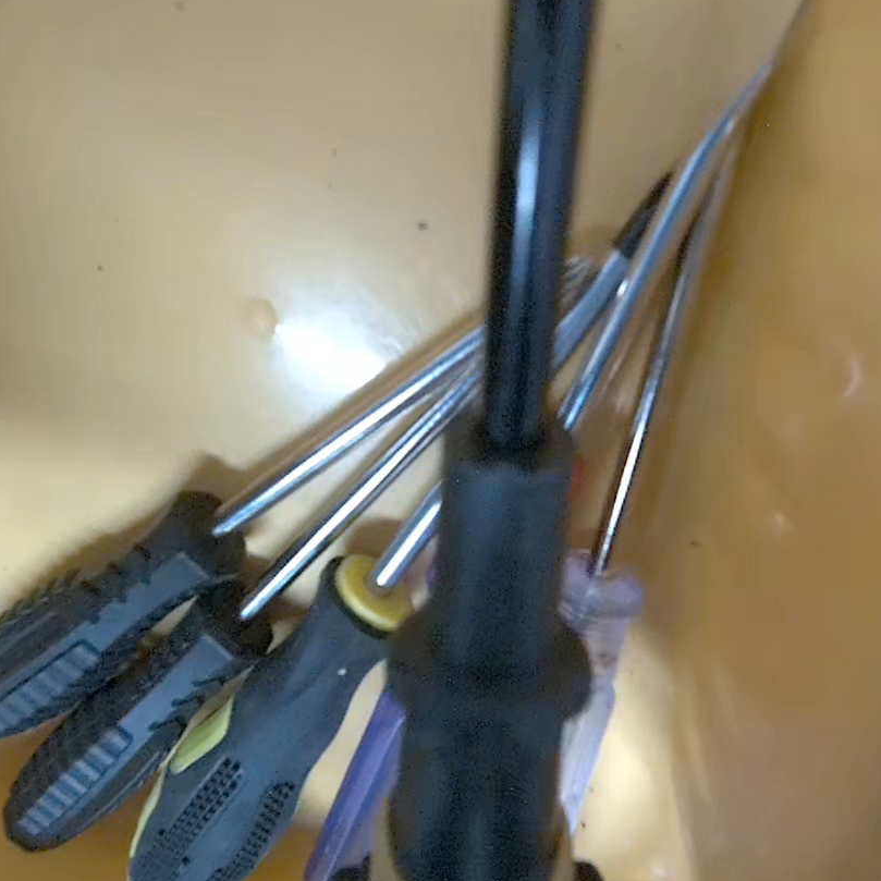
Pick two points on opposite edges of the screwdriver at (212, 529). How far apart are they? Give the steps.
True size ≈ 1.6 cm
Endpoints: (186, 490), (240, 570)
Apparent size = √((240 - 186)² + (570 - 490)²) = 97 px
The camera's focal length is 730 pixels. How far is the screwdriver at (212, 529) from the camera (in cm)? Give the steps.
Distance from the camera = focal length · true size / apparent size = 730 · 1.6 / 97 = 12.0 cm
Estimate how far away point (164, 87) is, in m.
0.109
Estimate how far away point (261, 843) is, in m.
0.137
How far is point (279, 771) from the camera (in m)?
0.130
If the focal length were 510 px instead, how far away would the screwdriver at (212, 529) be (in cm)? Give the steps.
Distance from the camera = focal length · true size / apparent size = 510 · 1.6 / 97 = 8.4 cm
